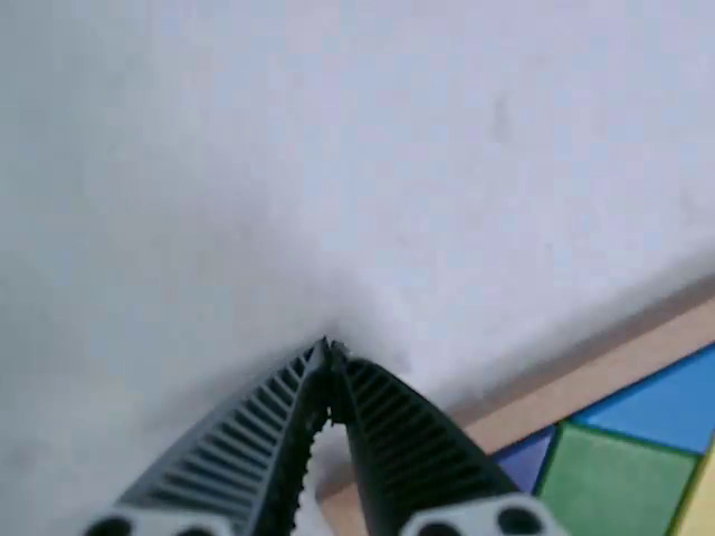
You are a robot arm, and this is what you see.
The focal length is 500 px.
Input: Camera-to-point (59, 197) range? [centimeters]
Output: 13 centimetres
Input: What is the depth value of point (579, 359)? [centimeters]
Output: 14 centimetres
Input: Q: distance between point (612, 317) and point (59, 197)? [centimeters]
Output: 15 centimetres
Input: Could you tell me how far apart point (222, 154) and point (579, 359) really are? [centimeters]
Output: 11 centimetres
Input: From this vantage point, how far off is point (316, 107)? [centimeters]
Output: 13 centimetres
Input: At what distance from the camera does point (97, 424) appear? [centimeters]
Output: 14 centimetres
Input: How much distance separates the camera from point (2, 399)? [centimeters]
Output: 14 centimetres
